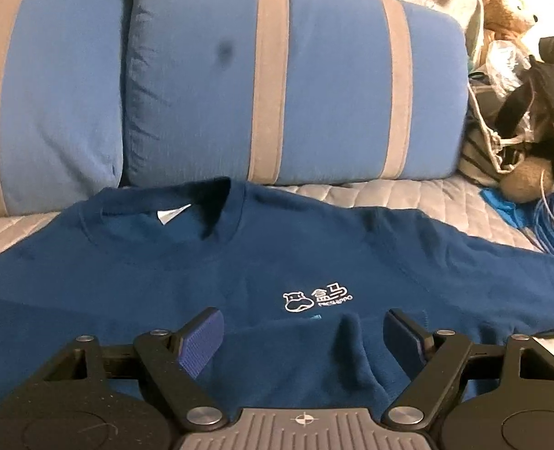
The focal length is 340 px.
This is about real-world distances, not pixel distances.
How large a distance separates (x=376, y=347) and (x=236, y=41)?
1.208 ft

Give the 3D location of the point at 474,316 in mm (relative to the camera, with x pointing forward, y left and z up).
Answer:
(259, -178, -83)

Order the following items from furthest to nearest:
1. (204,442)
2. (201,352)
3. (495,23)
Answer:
(495,23) > (201,352) > (204,442)

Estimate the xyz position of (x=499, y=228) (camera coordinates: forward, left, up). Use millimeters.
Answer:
(448, -351, -4)

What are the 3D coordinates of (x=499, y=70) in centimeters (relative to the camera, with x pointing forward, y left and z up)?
(50.0, -42.9, 31.1)

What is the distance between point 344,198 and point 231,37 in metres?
0.257

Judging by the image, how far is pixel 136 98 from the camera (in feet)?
1.182

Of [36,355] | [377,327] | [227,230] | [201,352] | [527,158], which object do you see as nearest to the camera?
[201,352]

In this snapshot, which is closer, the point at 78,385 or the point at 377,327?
the point at 78,385

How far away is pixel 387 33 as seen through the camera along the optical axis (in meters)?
0.427

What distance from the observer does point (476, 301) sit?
274 millimetres

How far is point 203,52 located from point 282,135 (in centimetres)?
14.9

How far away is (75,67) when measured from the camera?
31.3 centimetres

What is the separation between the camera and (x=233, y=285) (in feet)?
0.949

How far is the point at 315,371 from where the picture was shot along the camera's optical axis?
0.217 meters

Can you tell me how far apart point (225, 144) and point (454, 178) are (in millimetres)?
425

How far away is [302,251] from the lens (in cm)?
33.8

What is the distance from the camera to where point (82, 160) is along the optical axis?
1.122ft

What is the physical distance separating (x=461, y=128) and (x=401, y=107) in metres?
0.153

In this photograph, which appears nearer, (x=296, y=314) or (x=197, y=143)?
(x=296, y=314)

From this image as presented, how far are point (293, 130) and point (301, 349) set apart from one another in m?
0.289

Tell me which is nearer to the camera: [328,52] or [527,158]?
[328,52]

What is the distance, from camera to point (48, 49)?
287mm
